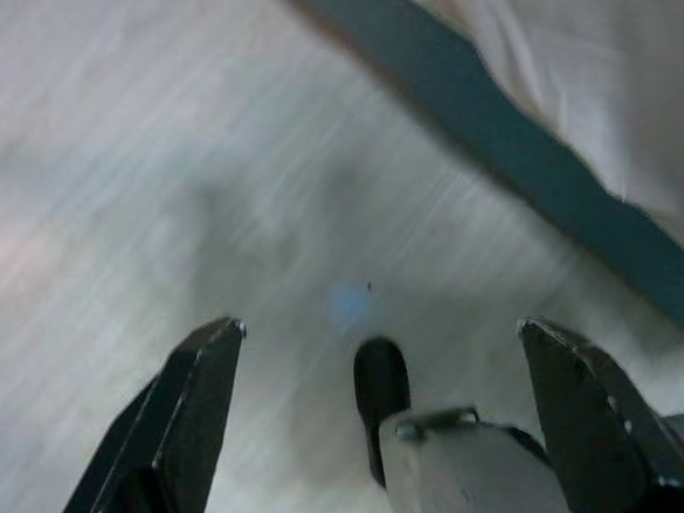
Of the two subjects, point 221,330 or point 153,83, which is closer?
point 221,330

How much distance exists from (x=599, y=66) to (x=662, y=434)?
0.35 m

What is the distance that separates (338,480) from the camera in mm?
616

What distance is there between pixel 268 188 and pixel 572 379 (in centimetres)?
57.7

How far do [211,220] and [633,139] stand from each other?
479mm

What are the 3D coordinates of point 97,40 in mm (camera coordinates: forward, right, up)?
(640, -327, 290)

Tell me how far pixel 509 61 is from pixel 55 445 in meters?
0.68

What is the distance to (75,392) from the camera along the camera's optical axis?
2.000ft

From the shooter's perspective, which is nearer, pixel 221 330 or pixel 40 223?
pixel 221 330

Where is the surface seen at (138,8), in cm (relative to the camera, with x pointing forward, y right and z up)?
(64.5, -27.5, 33.5)

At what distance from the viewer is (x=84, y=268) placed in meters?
0.62

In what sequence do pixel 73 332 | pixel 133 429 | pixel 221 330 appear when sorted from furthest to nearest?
1. pixel 73 332
2. pixel 221 330
3. pixel 133 429

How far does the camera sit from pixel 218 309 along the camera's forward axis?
623 mm

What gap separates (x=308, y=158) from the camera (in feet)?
2.10

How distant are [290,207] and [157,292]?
0.20m

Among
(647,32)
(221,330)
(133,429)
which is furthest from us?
(647,32)

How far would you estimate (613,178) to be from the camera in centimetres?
40.4

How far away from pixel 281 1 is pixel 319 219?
302 mm

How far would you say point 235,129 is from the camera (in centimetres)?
63.9

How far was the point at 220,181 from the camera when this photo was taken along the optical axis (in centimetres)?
63.3

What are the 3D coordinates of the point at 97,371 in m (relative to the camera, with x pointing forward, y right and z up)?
(0.612, -0.313, -0.147)

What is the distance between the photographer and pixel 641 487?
6.6 cm

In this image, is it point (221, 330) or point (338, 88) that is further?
point (338, 88)
